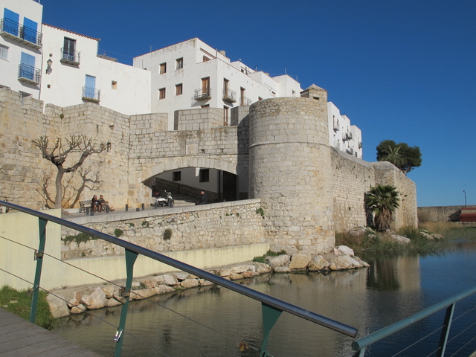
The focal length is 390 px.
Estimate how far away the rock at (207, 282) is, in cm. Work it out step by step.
Edge pixels: (199, 283), (213, 283)
Real size: about 35.8 cm
Size in the image = 213 - 199 = 14 px
Depth = focal length * real size / size in the image = 390 * 35.8 / 14 = 997.3 cm
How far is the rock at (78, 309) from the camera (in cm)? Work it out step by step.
Edge pixels: (70, 313), (85, 306)
Real size: about 29.7 cm
Size in the image = sqrt((85 - 70)^2 + (313 - 306)^2) = 17 px
Depth = focal length * real size / size in the image = 390 * 29.7 / 17 = 681.4 cm
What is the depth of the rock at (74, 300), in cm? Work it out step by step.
Edge pixels: (74, 291), (74, 306)
Real size: about 28.0 cm
Size in the image = 306 - 291 = 15 px
Depth = focal length * real size / size in the image = 390 * 28.0 / 15 = 728.0 cm
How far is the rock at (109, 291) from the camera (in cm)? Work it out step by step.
Edge pixels: (101, 287), (118, 287)
Real size: about 34.1 cm
Size in the image = 118 - 101 = 17 px
Depth = focal length * real size / size in the image = 390 * 34.1 / 17 = 782.3 cm
